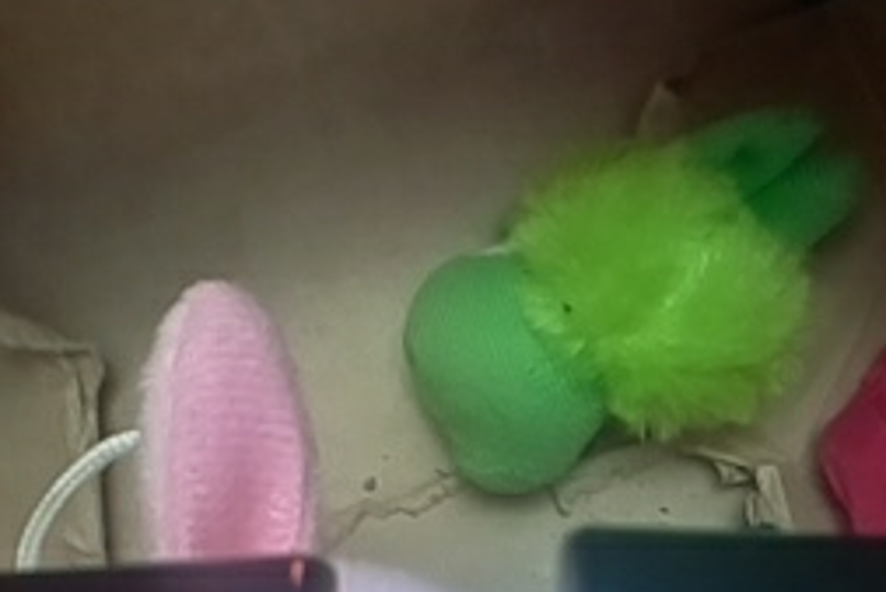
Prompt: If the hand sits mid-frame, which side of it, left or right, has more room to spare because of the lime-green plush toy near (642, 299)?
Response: left

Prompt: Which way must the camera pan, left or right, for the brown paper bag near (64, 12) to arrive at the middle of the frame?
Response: left

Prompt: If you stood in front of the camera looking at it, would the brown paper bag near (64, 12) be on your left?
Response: no

